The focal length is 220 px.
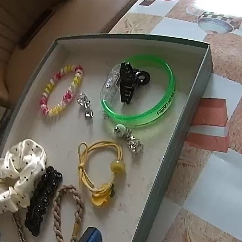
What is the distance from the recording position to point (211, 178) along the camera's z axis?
6.30 inches

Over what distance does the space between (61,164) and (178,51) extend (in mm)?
166

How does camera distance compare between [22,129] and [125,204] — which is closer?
[125,204]

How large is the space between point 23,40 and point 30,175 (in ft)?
2.115

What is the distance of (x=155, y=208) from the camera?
0.517 ft

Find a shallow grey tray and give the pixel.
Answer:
(178, 145)

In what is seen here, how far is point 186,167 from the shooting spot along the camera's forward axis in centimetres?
17.3

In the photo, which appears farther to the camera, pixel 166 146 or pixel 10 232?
pixel 10 232

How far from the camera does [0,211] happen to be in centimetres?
20.9

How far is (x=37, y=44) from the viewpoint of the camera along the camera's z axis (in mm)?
631

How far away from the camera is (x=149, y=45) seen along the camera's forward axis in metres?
0.213

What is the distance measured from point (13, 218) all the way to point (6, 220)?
0.028 meters

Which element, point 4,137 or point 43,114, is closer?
point 4,137

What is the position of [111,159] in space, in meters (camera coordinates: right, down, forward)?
(-0.009, 0.036, 0.202)

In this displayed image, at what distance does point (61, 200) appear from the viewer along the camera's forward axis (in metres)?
0.211

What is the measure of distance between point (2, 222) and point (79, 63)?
236 mm

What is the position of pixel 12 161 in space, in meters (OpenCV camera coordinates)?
(-0.131, 0.039, 0.233)

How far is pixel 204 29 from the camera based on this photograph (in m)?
0.225
